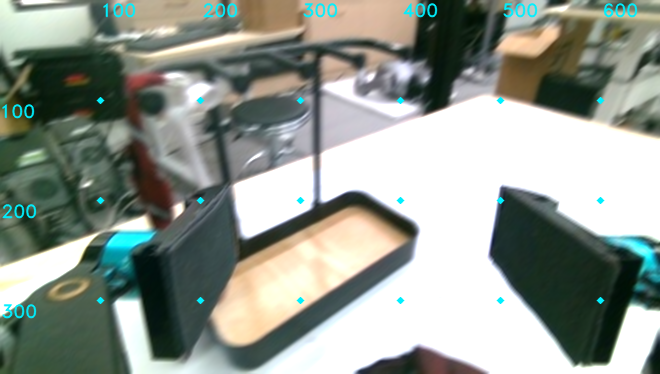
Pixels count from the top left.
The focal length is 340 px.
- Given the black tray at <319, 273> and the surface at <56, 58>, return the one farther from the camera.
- the surface at <56, 58>
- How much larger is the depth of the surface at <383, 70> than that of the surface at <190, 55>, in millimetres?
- 1262 mm
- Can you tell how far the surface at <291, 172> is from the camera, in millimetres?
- 497 mm
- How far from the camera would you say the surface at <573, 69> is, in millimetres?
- 2169 mm
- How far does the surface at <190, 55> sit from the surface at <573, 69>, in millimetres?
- 2304 mm
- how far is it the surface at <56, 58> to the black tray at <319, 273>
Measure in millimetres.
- 2523 mm
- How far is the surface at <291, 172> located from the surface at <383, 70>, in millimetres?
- 2219 mm
